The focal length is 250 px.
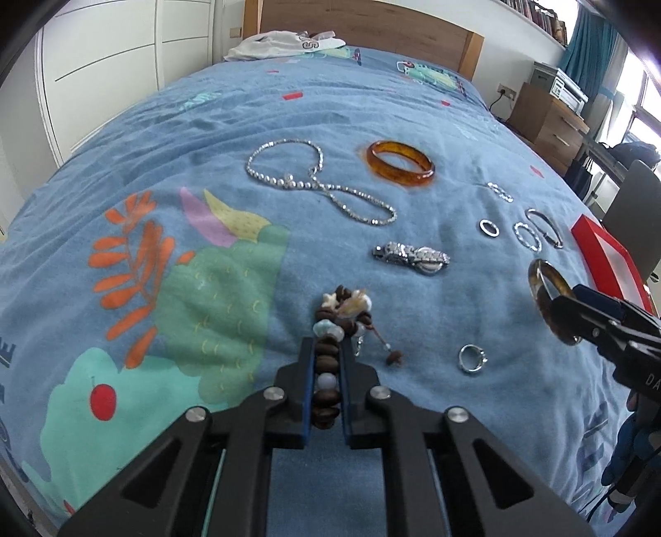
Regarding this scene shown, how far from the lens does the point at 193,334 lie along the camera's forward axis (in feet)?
0.399

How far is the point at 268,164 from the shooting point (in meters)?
0.209

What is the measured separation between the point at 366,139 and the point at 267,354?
9.98 inches

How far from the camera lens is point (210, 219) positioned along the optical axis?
164 millimetres

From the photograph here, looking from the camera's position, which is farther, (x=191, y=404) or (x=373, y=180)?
(x=373, y=180)

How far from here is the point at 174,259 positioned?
14.4 centimetres

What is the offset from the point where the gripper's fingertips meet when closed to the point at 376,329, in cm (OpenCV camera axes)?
(2.8, -0.7, 0.8)

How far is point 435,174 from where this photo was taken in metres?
0.240

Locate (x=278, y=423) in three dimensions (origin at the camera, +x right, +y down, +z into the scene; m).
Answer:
(-0.015, 0.044, 0.067)

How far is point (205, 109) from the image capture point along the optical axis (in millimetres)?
302

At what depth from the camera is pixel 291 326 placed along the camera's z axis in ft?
0.432

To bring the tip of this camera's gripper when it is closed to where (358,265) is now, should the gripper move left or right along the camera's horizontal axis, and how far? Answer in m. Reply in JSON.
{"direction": "right", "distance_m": 0.020}

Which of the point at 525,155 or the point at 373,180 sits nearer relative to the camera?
the point at 373,180

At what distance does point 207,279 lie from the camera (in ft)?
0.458

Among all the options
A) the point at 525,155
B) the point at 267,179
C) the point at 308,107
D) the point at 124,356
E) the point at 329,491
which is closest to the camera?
the point at 329,491

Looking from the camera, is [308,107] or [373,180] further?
[308,107]

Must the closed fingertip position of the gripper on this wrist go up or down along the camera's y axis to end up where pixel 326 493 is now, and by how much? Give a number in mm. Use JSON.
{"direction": "down", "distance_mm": 62}

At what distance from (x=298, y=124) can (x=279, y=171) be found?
11.4 cm

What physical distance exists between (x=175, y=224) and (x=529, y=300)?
0.928 feet

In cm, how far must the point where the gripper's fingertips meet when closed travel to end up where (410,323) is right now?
5.2

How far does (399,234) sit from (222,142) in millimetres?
205

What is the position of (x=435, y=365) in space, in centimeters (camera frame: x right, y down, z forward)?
(6.1, 4.9, 12.9)

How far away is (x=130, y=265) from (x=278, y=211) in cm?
11.7

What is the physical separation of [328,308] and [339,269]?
3.1 cm

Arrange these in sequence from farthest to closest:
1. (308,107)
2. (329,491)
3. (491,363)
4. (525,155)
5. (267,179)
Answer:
1. (525,155)
2. (308,107)
3. (267,179)
4. (491,363)
5. (329,491)

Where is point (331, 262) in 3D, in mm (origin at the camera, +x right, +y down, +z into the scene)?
(3, -10, 158)

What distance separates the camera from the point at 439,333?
0.142 meters
